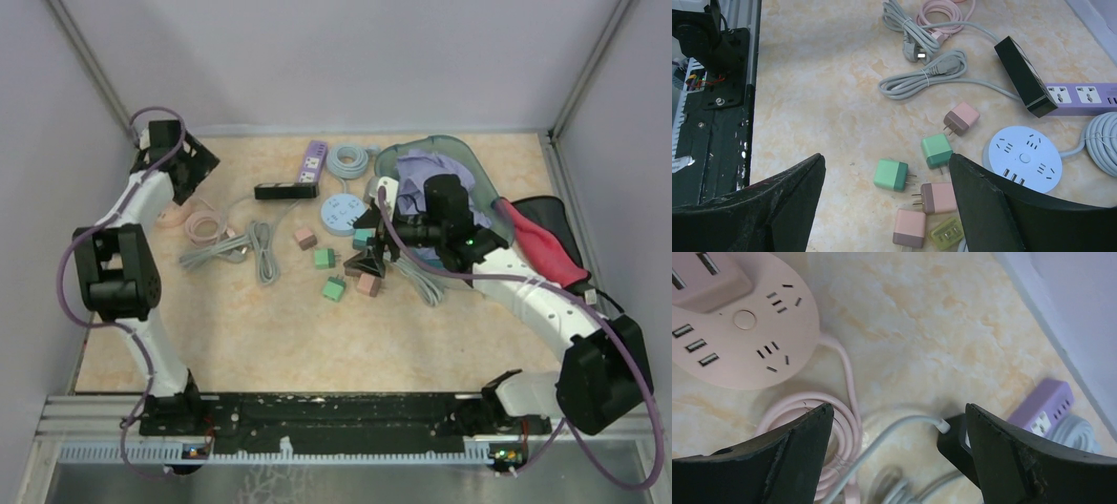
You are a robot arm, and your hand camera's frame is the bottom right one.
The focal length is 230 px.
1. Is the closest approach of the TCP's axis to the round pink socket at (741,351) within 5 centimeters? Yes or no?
No.
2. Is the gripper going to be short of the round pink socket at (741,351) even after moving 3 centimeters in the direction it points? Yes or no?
Yes.
